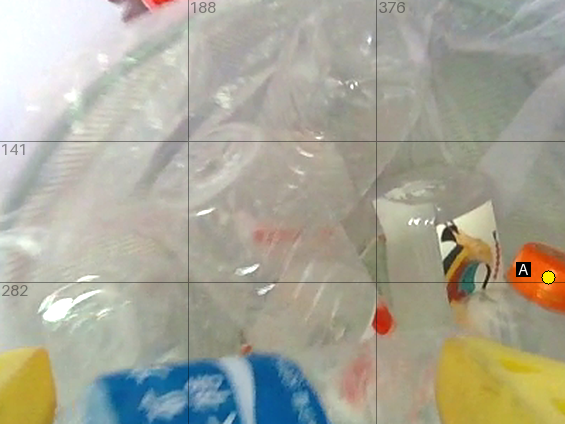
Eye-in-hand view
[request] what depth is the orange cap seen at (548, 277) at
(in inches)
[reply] From the lens, the orange cap seen at (548, 277) is about 9.3 in away.
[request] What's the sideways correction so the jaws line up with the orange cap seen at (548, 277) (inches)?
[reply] Relative to the jaws, the side-to-side position of the orange cap seen at (548, 277) is 5.3 in right.
